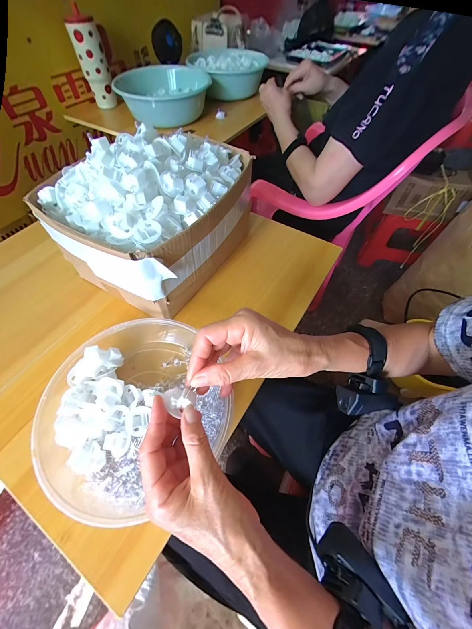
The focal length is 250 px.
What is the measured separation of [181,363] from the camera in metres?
0.367

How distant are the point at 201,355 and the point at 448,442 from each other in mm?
215

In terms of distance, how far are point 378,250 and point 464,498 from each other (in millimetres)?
1123

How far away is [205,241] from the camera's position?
0.358m

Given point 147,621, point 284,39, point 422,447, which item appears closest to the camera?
point 422,447

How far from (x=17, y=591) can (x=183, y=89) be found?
4.817 ft

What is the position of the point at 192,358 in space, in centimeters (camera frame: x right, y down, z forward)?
(-4.0, 4.1, 23.6)

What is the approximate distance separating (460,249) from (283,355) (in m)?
0.825

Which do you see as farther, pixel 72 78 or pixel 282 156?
pixel 72 78

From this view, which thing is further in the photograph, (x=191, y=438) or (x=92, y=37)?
(x=92, y=37)

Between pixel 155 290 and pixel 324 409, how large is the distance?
0.341 metres

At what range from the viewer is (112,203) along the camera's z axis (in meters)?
0.312

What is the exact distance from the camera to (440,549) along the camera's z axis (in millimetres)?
182

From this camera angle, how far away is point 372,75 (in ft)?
1.605

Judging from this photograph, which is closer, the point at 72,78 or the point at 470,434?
the point at 470,434

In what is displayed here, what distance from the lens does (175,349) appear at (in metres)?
0.382

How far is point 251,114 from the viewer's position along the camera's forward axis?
0.894 metres

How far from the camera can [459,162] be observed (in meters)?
0.871

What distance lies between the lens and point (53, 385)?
31.5 cm

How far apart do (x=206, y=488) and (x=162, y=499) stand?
0.035m

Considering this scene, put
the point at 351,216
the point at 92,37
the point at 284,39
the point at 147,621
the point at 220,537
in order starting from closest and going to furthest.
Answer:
1. the point at 220,537
2. the point at 147,621
3. the point at 351,216
4. the point at 92,37
5. the point at 284,39

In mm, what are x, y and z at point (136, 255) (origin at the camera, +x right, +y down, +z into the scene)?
(-112, -67, 283)

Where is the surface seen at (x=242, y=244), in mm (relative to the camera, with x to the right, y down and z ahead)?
(14, -146, 526)
